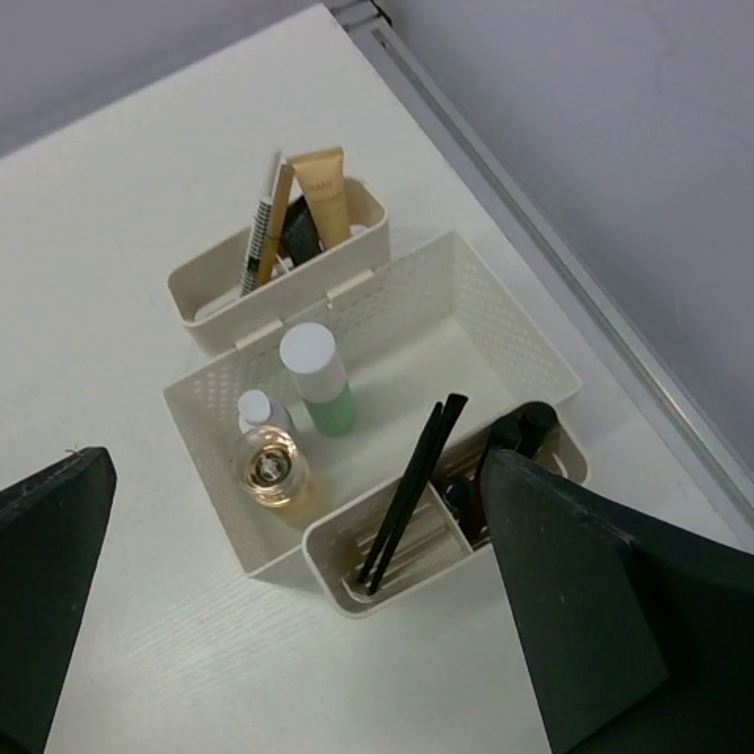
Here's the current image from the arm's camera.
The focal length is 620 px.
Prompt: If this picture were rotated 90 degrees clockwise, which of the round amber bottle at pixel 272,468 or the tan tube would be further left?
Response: The round amber bottle.

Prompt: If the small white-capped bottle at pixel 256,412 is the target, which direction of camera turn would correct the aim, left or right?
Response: Left.

